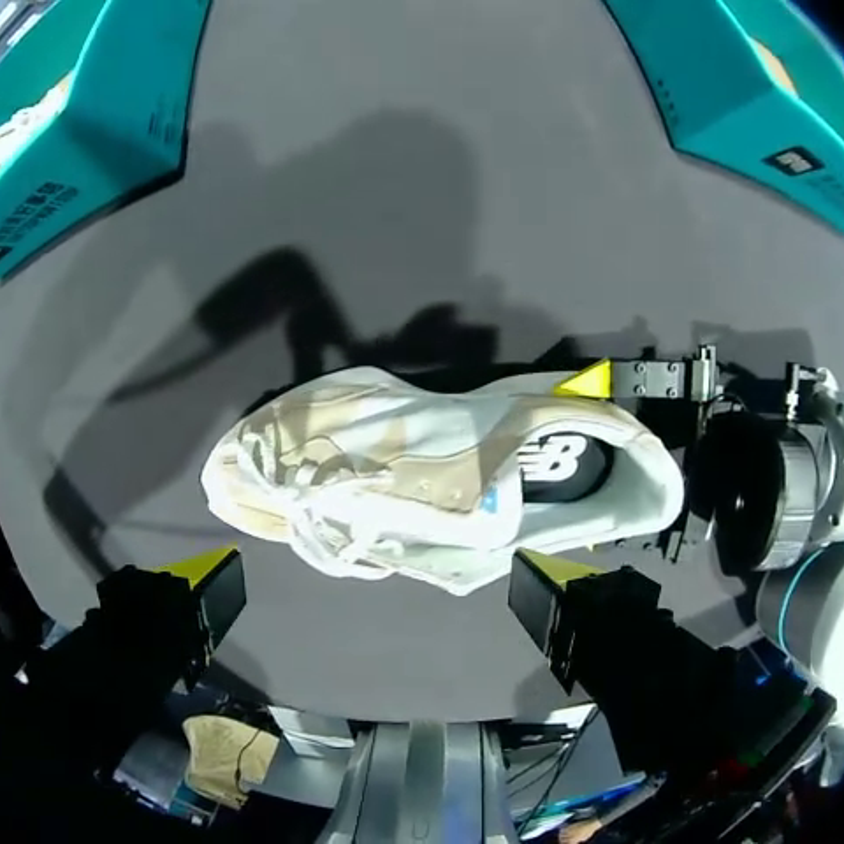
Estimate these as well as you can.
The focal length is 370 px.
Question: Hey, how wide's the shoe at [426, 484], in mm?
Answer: 95 millimeters.

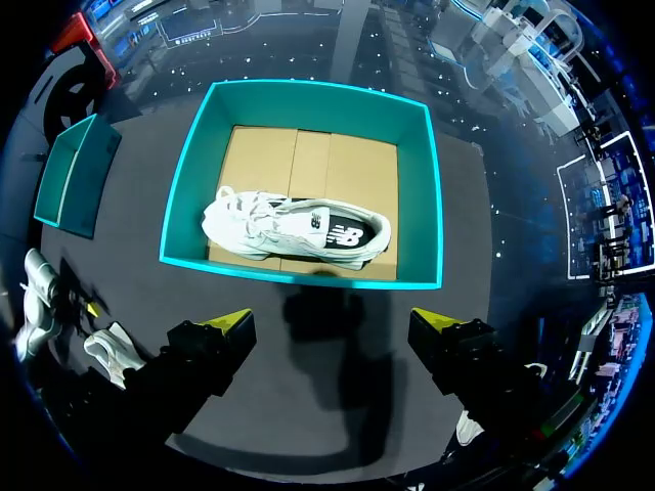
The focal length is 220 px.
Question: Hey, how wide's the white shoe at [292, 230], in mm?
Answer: 76 millimeters.

